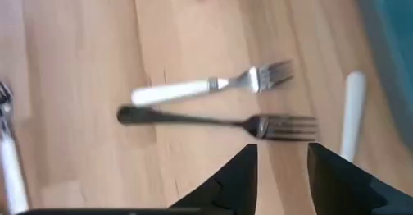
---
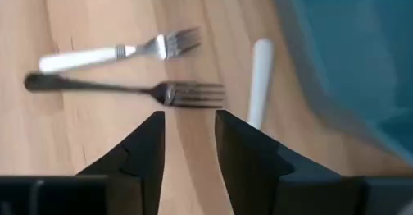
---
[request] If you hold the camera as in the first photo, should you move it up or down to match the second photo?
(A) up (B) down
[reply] B
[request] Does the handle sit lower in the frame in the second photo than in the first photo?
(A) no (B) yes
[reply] A
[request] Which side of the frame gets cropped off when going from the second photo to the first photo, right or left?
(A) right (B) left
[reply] A
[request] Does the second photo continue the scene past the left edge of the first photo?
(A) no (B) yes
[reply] A
